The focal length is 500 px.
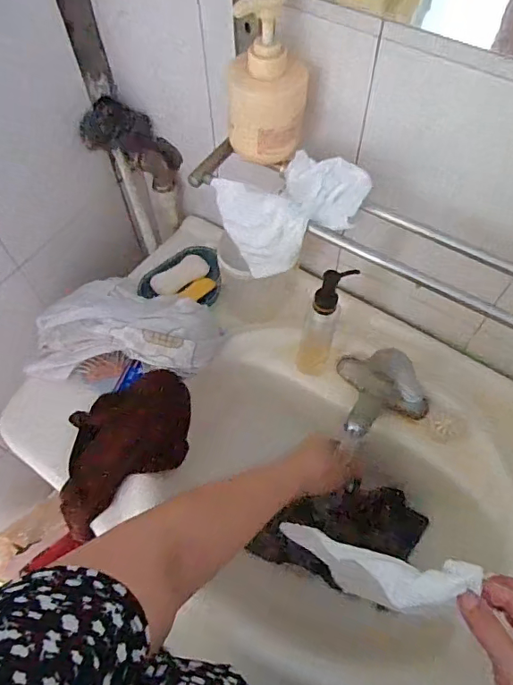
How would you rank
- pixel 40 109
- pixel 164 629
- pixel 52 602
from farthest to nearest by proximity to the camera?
pixel 40 109
pixel 164 629
pixel 52 602

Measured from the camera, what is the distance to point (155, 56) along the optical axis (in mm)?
638

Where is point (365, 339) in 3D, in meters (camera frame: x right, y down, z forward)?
(0.146, -0.004, 0.673)

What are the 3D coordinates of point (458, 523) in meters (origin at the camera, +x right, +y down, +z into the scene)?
(0.253, 0.227, 0.627)

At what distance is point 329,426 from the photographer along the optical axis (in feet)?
2.137

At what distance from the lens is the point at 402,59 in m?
0.441

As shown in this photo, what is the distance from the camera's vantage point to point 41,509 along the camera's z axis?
0.950m

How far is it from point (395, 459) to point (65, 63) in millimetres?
644

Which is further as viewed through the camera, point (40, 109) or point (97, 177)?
point (97, 177)

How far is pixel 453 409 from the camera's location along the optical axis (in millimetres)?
655

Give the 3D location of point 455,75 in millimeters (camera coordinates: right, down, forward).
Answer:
(175, -235, 440)

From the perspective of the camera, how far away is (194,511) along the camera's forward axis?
44.3 cm

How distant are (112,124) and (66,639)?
0.609 m

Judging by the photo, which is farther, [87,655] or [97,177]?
[97,177]

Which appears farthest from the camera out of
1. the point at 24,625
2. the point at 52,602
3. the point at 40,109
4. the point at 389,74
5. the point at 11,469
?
the point at 11,469

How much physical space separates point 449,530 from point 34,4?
76.8 centimetres

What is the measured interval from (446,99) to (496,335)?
0.964 ft

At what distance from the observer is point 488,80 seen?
43.3 centimetres

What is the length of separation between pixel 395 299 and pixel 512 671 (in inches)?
16.46

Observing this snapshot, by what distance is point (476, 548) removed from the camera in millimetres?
606

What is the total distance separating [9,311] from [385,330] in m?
0.546

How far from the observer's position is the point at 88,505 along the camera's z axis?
0.576 metres

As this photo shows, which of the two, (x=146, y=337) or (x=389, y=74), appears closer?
(x=389, y=74)
